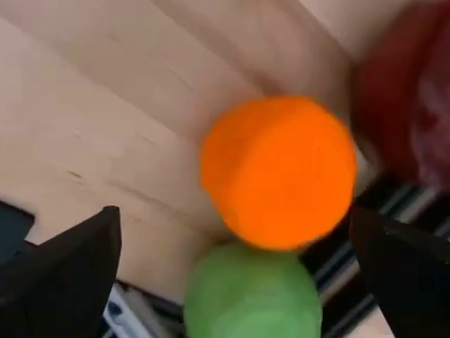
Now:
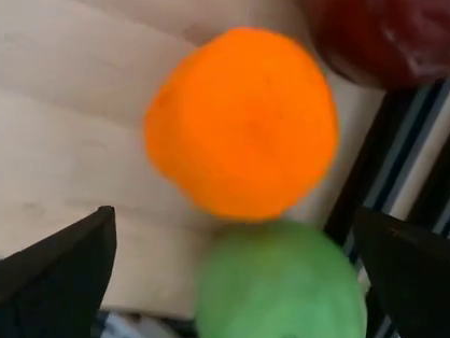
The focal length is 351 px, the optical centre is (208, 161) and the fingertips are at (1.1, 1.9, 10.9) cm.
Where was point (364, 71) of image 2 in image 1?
[383, 161]
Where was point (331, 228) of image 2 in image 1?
[305, 260]
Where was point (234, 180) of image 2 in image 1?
[266, 217]
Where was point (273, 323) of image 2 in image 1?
[252, 329]
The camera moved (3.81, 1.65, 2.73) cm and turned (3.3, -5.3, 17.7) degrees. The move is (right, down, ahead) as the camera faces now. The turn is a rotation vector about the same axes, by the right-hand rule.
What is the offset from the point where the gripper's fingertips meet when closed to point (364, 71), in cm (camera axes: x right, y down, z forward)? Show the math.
In image 1: (383, 161)
Lens distortion: small
Without the rotation = (383, 161) rotated by (-3.3, 5.3, -17.7) degrees = (419, 120)
Disparity in x = 419 - 364 = 55 px
Pixels from centre = 419 - 208 = 211 px
Depth = (focal length * move right - pixels from centre * move ahead) / disparity = (351 * 3.81 - 211 * 2.73) / 55 = (1337.31 - 576.03) / 55 = 761.28 / 55 = 13.8 cm
Right of the camera = (x - centre x) * depth / focal length = (364 - 208) * 13.8 / 351 = 6.1 cm
Down from the camera = (y - centre y) * depth / focal length = (71 - 161) * 13.8 / 351 = -3.5 cm
Offset = (right, down, depth) - fingertips = (6.1, -3.5, 13.8) - (1.1, 1.9, 10.9) = (5.0, -5.4, 2.9) cm
Is that point where the fingertips would close? no
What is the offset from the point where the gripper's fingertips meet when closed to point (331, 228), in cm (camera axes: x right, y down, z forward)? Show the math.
In image 1: (305, 260)
Lens distortion: small
Without the rotation = (305, 260) rotated by (-3.3, 5.3, -17.7) degrees = (373, 244)
Disparity in x = 373 - 331 = 42 px
Pixels from centre = 373 - 208 = 165 px
Depth = (focal length * move right - pixels from centre * move ahead) / disparity = (351 * 3.81 - 165 * 2.73) / 42 = (1337.31 - 450.45) / 42 = 886.86 / 42 = 21.1 cm
Right of the camera = (x - centre x) * depth / focal length = (331 - 208) * 21.1 / 351 = 7.4 cm
Down from the camera = (y - centre y) * depth / focal length = (228 - 161) * 21.1 / 351 = 4.0 cm
Offset = (right, down, depth) - fingertips = (7.4, 4.0, 21.1) - (1.1, 1.9, 10.9) = (6.3, 2.1, 10.2) cm
Is that point where the fingertips would close? no
